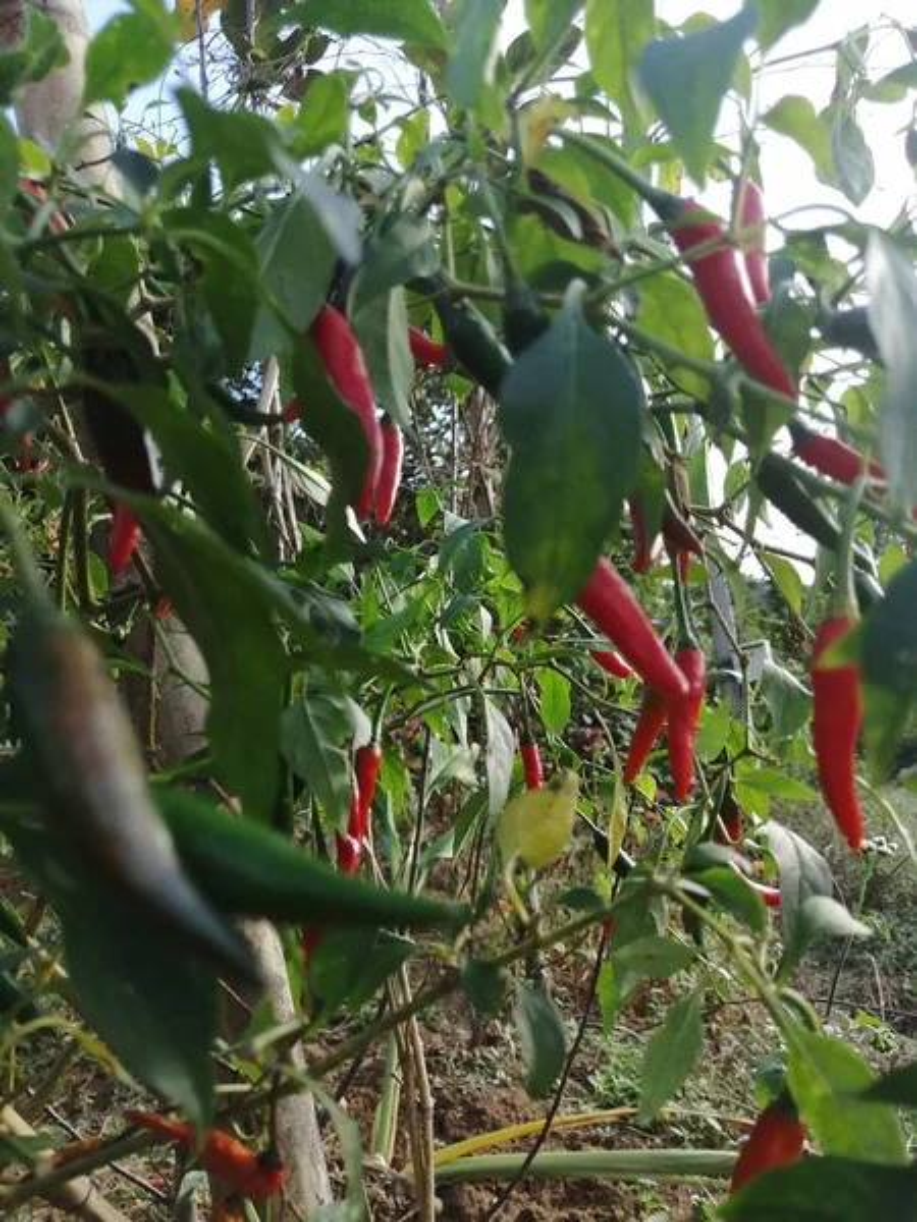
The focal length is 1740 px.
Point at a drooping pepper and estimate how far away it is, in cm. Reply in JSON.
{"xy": [838, 697], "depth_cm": 46.7}
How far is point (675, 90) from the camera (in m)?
0.42
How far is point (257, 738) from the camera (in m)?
0.41
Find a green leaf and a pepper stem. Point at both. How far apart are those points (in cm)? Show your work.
Green leaf: at (565, 455), depth ≈ 40.7 cm
Pepper stem: at (846, 552), depth ≈ 45.7 cm
Gap in the image plane ≈ 8.0 cm
Depth gap = 45.7 - 40.7 = 5.0 cm
Total distance = sqrt(gap in the image plane^2 + depth gap^2) = sqrt(8.0^2 + 5.0^2) = 9.4 cm
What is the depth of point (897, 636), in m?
0.39
